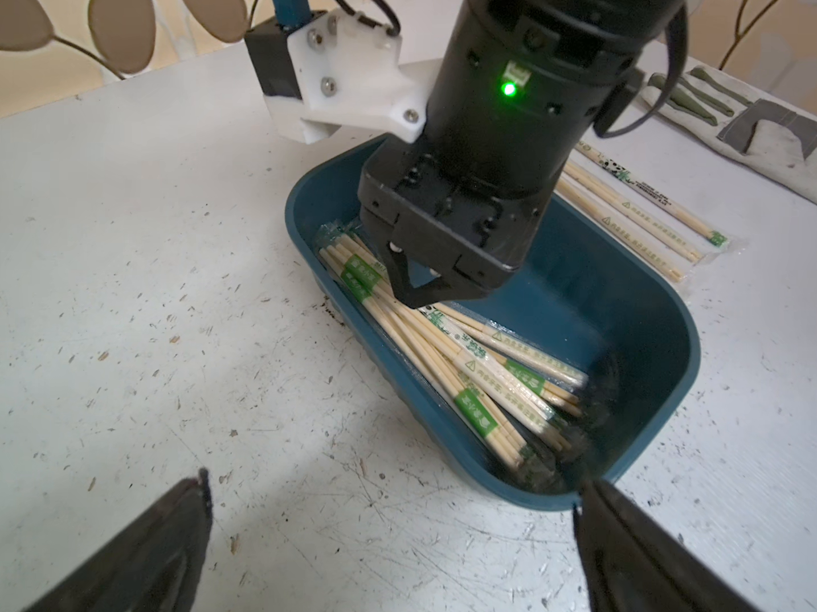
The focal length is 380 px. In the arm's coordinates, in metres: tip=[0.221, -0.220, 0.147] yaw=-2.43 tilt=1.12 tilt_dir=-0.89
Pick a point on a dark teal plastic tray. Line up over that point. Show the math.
Dark teal plastic tray: at (584, 302)
Spot straight below the gripper: (384, 548)
Error right in the picture ≈ 0.140 m
Error up in the picture ≈ 0.135 m
Picture right, in the arm's axes = (cos(yaw), sin(yaw)) = (cos(-2.43), sin(-2.43)) = (-0.757, -0.653)
Picture up, in the arm's axes = (-sin(yaw), cos(yaw)) = (0.653, -0.757)
Move = error right * picture right + error up * picture up = 0.140 * (-0.757, -0.653) + 0.135 * (0.653, -0.757) = (-0.018, -0.194) m
Goal = tip + move = (0.221, -0.220) + (-0.018, -0.194) = (0.203, -0.414) m
Distance to move = sqrt((-0.018)^2 + (-0.194)^2) = 0.195 m
Lined up already (within 0.02 m)? 0.195 >= 0.02, so no
